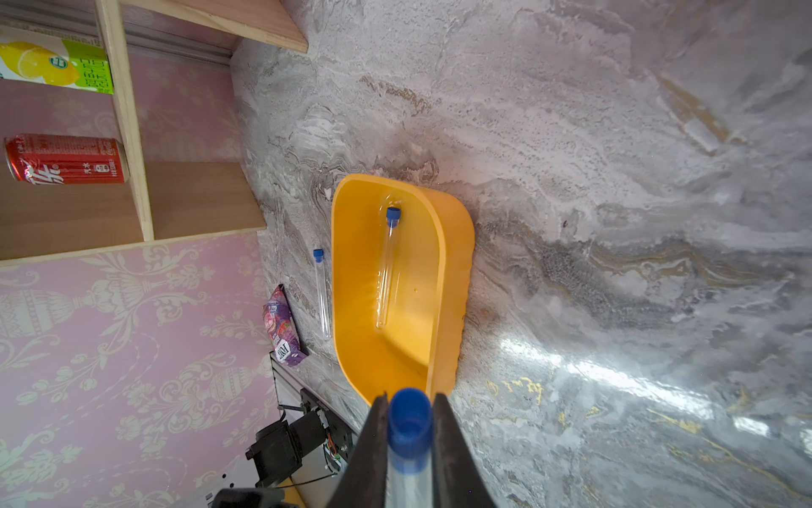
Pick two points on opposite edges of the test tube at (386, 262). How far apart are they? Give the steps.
Actual size ≈ 16.3 cm
Edge pixels: (378, 328), (394, 207)
Apparent size = √((394 − 378)² + (328 − 207)²) = 122 px
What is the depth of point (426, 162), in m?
0.298
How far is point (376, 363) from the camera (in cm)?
37.7
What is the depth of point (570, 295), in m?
0.219
